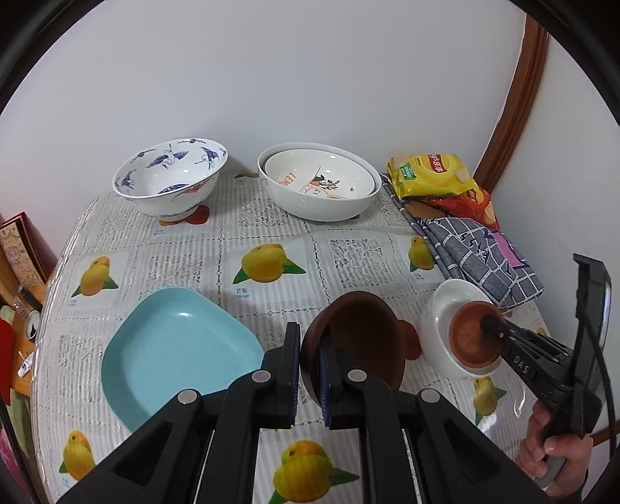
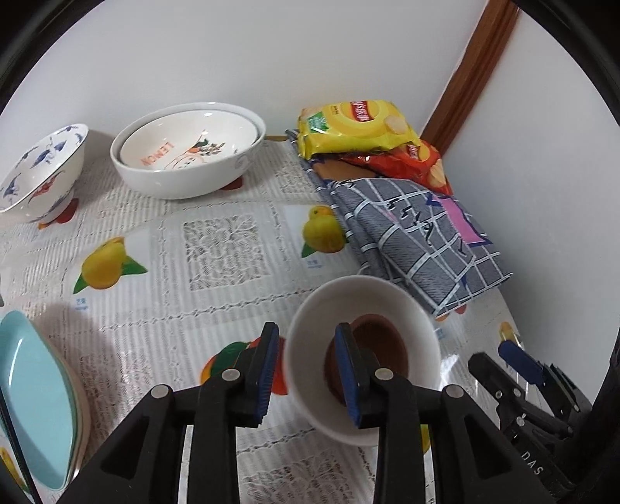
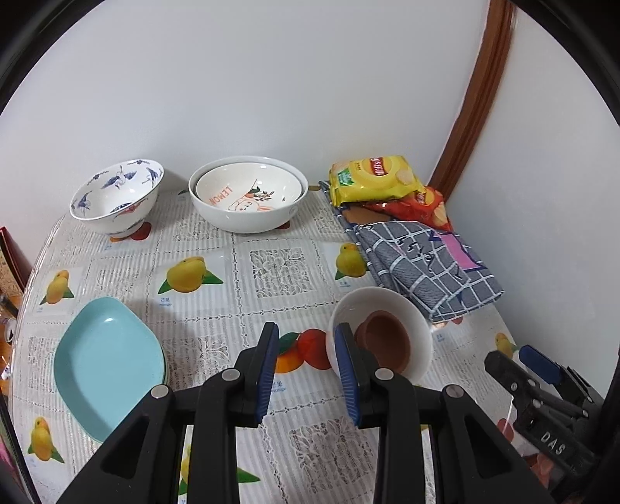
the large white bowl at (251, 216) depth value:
30.9 cm.
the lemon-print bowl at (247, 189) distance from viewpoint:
42.8 cm.
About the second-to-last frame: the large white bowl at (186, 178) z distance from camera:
19.6 cm.
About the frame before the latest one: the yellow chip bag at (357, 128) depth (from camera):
29.7 cm.
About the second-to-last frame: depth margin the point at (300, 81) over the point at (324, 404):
17.5 cm.
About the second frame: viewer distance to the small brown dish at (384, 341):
16.9 cm.
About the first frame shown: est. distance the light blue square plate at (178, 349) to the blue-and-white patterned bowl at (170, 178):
30.1 cm.
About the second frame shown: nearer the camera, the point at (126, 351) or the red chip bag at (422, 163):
The point at (126, 351).
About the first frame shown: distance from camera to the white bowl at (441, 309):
25.0 cm.
